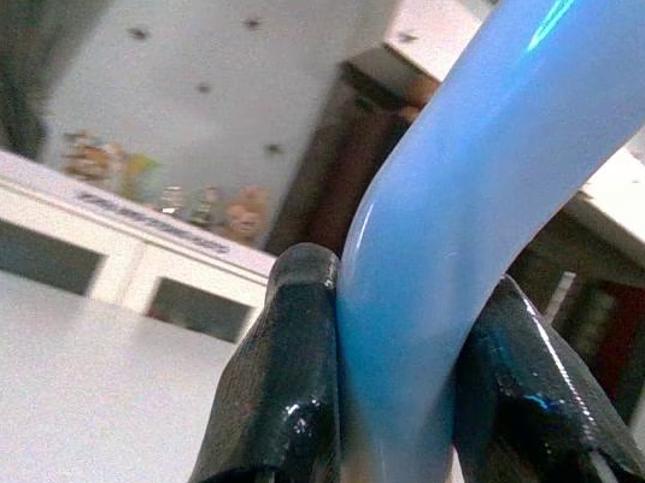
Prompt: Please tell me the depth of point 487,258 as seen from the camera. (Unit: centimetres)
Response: 6.3

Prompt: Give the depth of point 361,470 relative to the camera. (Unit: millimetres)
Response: 74

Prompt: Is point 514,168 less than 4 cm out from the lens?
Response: No

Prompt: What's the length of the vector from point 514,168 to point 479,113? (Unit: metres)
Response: 0.008

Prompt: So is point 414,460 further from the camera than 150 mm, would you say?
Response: No

